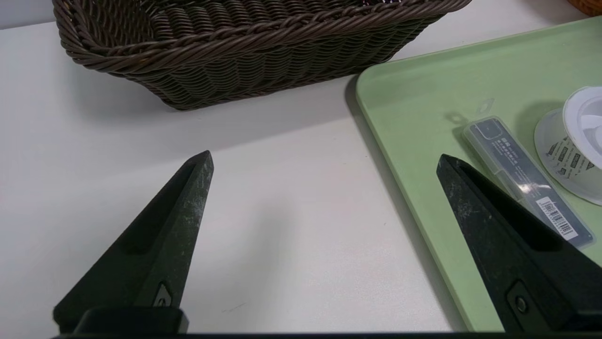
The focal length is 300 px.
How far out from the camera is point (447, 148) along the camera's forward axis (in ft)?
0.906

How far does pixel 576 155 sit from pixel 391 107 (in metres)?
0.155

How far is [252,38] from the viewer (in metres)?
0.192

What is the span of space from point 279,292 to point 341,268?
0.161ft

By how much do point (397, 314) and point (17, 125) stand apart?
36.2 cm

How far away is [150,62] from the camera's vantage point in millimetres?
185

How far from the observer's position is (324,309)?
21.6 centimetres

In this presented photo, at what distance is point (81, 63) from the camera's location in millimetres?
181

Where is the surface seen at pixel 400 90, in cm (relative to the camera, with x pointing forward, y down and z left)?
(30.3, -8.1, -10.0)

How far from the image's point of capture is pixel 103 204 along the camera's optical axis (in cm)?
24.4

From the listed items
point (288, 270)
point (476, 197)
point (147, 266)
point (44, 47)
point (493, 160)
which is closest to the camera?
point (147, 266)

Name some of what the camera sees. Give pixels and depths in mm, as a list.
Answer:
- grey case (526, 181): 247 mm

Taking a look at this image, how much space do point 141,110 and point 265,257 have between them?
18.3 centimetres

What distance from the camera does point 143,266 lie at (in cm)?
6.9

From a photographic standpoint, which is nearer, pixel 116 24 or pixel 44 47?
pixel 116 24

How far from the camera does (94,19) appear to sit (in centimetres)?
21.5

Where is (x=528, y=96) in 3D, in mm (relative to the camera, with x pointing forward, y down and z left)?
(308, -77, -234)

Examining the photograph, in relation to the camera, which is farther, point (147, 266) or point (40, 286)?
point (40, 286)
